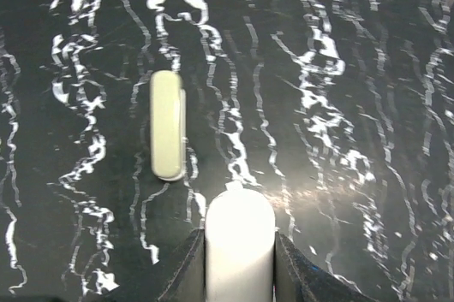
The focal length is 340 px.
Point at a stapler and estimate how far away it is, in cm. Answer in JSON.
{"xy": [167, 124], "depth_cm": 32.5}
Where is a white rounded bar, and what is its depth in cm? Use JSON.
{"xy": [240, 282], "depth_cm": 13.1}
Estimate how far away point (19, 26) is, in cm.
36.7
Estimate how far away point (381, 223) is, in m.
0.382
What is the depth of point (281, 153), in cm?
37.9
